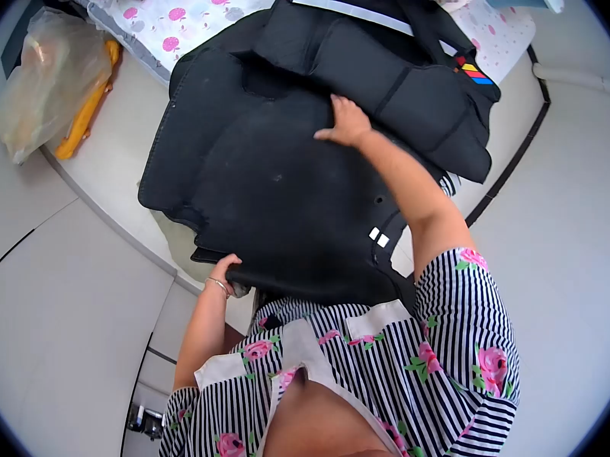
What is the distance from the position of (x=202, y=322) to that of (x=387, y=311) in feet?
1.15

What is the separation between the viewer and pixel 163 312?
0.93m

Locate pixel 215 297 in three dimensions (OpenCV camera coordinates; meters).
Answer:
(-0.188, 0.148, 0.457)

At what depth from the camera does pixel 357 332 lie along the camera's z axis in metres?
0.26

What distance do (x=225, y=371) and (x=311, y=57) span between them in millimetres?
606

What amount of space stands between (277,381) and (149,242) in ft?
4.12

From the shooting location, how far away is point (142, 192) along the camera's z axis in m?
0.49

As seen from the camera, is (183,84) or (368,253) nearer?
(183,84)

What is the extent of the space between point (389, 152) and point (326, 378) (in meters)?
0.36

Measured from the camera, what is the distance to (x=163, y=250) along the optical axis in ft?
3.90

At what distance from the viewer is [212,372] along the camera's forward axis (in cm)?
24.9

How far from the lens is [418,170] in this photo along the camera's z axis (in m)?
0.35

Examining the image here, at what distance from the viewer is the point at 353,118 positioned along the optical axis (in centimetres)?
46.3

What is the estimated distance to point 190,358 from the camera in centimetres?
35.0

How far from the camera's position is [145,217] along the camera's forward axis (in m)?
1.07

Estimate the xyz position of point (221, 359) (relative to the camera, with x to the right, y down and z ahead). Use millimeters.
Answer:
(-110, 178, 264)

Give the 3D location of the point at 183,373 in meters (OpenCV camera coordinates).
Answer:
(-0.223, 0.275, 0.331)

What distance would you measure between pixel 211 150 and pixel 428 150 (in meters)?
0.61

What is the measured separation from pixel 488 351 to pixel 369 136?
399mm
